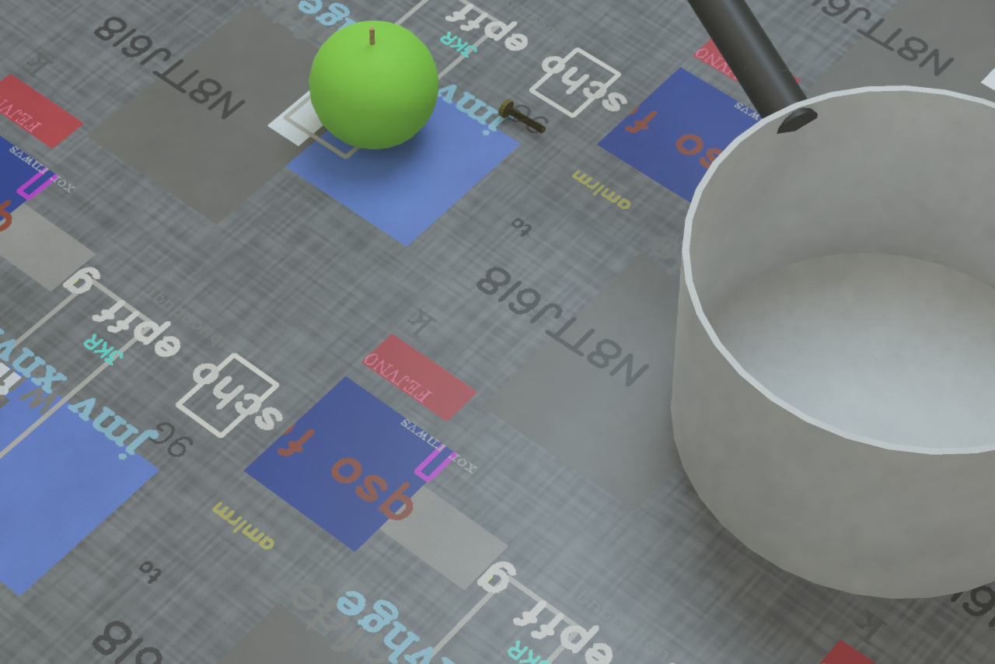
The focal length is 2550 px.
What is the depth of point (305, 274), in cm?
121.7
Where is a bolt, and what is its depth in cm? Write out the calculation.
Pixel: (509, 110)
Edges: (500, 105), (545, 128)
Span in the image = √((545 - 500)² + (128 - 105)²) = 51 px
Physical span ≈ 2.6 cm
Distance from the camera = focal length · physical span / span in the image = 2550 · 2.6 / 51 = 130.0 cm
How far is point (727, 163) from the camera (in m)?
1.118
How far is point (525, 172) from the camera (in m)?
1.258
